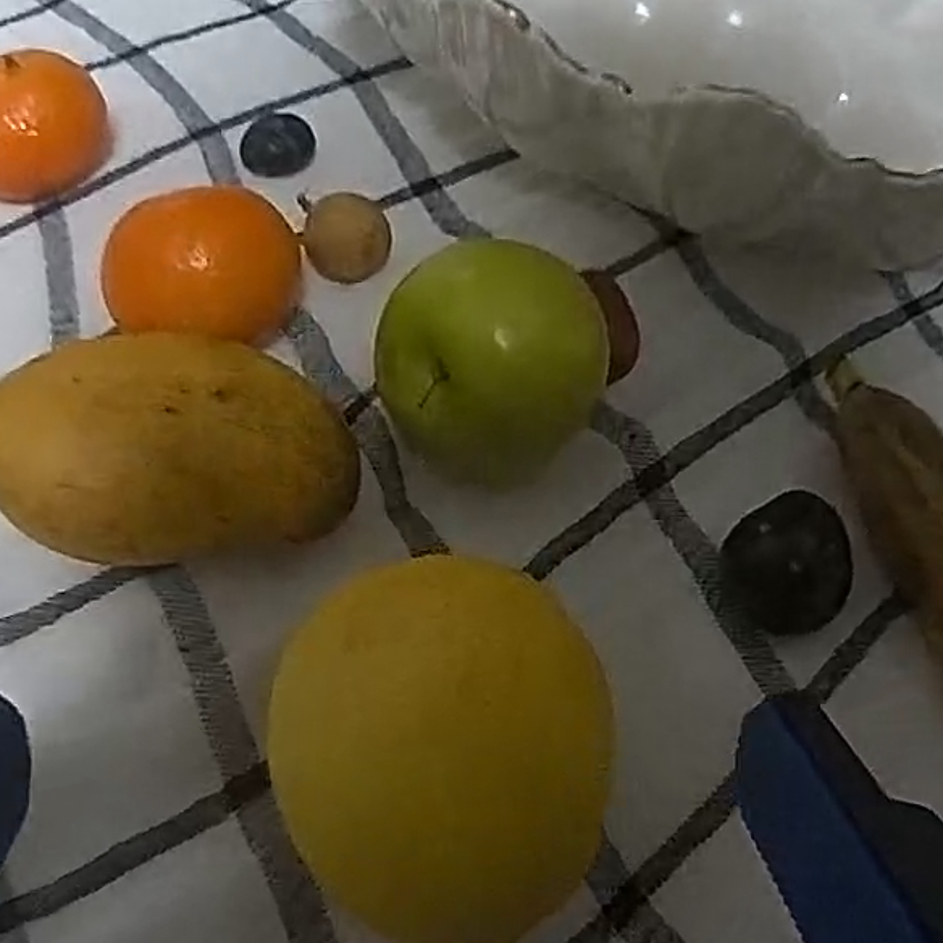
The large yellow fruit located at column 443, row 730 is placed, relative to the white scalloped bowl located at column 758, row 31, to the left in this shot.
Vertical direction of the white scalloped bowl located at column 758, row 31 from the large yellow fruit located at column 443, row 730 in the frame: up
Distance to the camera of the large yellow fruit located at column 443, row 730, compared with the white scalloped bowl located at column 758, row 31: closer.
